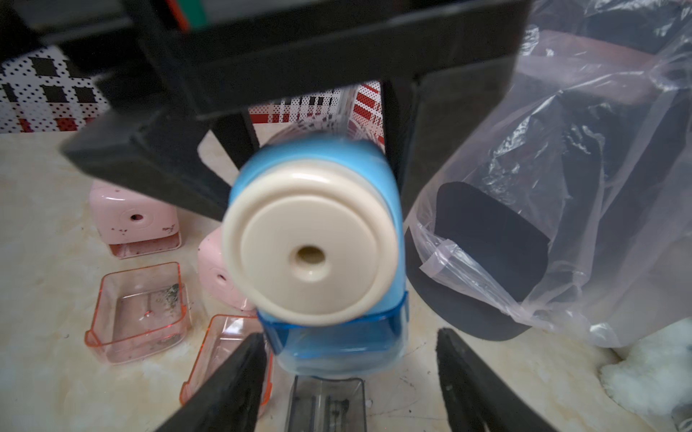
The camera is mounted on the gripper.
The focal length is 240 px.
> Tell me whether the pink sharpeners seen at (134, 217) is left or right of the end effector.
left
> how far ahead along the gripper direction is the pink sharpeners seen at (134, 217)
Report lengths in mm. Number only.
122
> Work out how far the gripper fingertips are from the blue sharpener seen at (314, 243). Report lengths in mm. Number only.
55
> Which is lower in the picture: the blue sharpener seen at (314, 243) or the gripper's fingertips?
the gripper's fingertips
